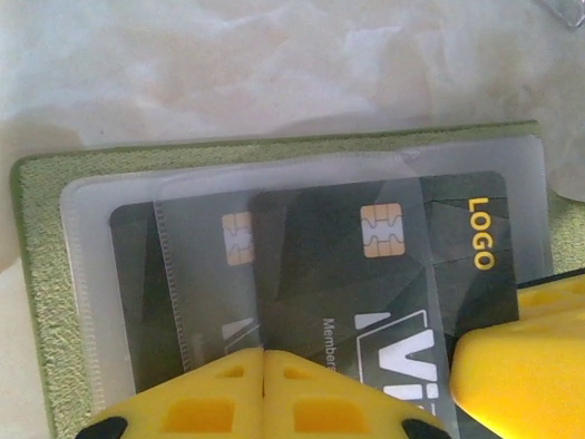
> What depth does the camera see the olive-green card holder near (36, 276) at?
77mm
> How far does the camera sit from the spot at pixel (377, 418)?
66mm
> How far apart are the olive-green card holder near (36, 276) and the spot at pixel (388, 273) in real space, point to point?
72mm
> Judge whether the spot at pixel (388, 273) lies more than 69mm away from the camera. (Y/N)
Y
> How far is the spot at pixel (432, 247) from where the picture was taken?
103mm
